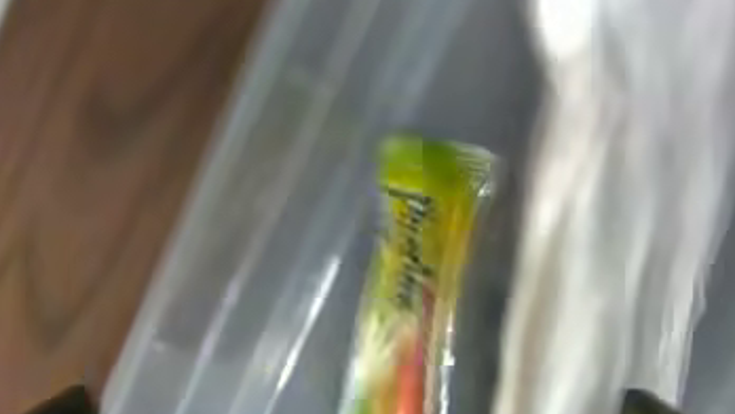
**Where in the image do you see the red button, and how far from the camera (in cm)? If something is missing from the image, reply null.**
null

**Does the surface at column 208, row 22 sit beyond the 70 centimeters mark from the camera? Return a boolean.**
False

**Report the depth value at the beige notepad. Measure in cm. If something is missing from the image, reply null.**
null

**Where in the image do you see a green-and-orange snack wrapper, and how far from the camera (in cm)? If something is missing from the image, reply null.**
column 406, row 343, 22.9 centimeters

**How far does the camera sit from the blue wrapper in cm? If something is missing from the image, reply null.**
null

